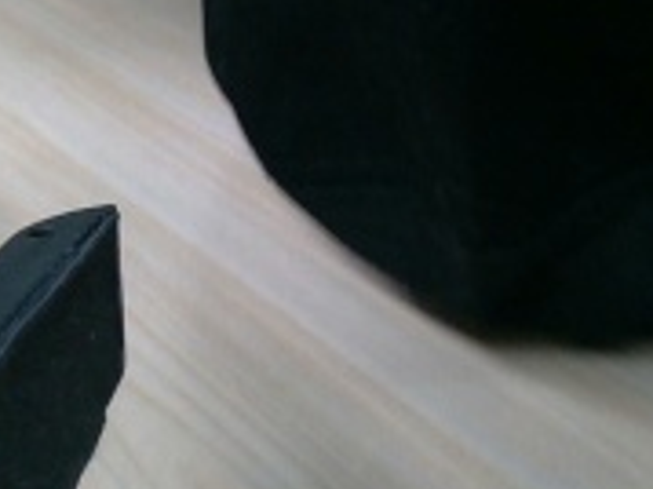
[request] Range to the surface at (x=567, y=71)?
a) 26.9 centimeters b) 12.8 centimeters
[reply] b)
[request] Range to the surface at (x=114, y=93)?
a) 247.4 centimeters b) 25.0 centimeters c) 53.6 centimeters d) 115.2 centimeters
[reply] b)
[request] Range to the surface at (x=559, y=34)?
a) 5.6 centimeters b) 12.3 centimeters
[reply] b)
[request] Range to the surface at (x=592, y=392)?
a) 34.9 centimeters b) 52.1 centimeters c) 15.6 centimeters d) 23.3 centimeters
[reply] c)
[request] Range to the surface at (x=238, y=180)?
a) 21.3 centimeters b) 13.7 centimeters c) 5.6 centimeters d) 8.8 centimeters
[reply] a)
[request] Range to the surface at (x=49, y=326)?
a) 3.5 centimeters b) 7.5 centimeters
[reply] b)
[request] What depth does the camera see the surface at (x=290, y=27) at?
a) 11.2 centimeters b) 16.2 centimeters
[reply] b)
